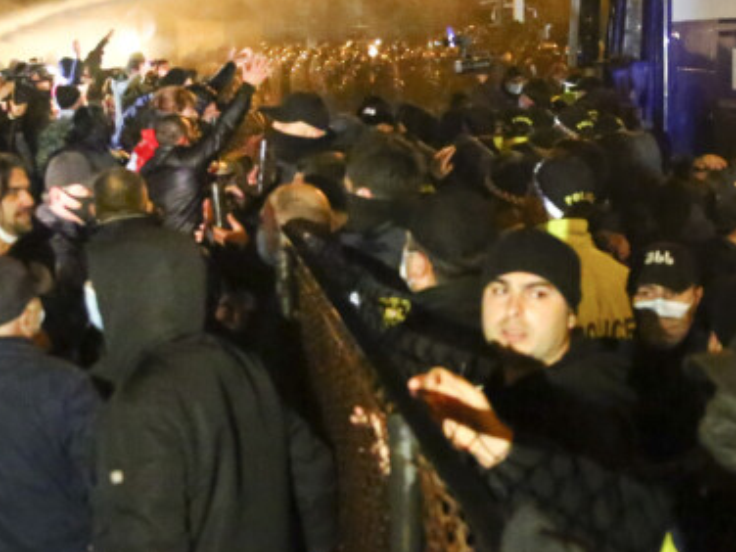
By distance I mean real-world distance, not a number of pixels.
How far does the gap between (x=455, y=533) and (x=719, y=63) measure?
10318mm

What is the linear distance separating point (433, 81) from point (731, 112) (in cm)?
1569

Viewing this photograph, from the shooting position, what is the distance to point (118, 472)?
3.61 meters

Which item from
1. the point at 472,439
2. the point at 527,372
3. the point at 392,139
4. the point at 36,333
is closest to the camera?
the point at 472,439

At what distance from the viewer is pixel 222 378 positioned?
379 centimetres

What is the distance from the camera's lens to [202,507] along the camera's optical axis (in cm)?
372

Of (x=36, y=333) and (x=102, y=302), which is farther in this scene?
(x=36, y=333)

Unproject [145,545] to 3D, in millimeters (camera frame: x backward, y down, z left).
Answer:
(-3589, 657, 542)

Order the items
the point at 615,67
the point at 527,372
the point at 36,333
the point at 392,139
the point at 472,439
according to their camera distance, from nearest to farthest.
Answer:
the point at 472,439
the point at 527,372
the point at 36,333
the point at 392,139
the point at 615,67

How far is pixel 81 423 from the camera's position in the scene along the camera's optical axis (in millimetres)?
4100

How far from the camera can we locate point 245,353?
13.1ft

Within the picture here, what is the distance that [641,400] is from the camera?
191 inches

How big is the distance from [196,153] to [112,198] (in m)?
2.40

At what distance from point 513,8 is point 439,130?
25.9 m

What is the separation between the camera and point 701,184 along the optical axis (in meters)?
8.09

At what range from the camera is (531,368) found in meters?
3.87

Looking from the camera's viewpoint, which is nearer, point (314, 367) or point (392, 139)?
point (314, 367)

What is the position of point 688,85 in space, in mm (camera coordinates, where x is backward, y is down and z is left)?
(-12988, -1715, -2876)

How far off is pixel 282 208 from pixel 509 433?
11.2ft

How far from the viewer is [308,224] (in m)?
6.39

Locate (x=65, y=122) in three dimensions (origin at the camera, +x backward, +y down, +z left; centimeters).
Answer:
(-1147, -120, 236)

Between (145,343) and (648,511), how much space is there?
4.64 ft

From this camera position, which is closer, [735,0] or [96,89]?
[735,0]
